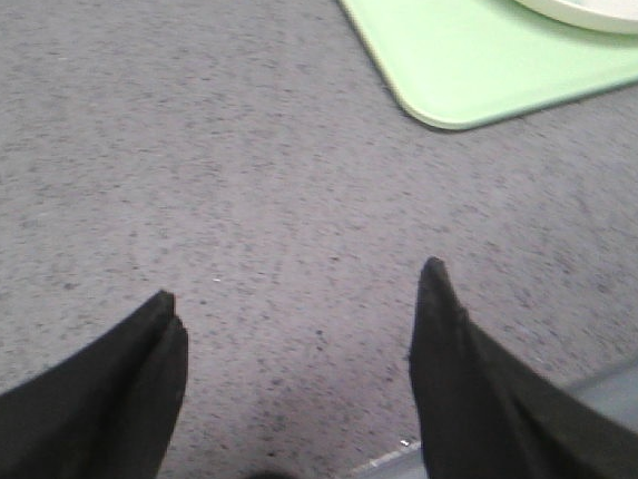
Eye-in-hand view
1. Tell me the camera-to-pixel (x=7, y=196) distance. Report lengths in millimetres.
298 mm
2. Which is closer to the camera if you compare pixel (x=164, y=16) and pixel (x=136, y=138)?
pixel (x=136, y=138)
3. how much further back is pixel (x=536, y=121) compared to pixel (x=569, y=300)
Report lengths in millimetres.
57 mm
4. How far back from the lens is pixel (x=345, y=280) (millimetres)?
289 mm
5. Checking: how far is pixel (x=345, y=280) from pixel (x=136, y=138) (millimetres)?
151 mm
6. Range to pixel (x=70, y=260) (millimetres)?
283 mm
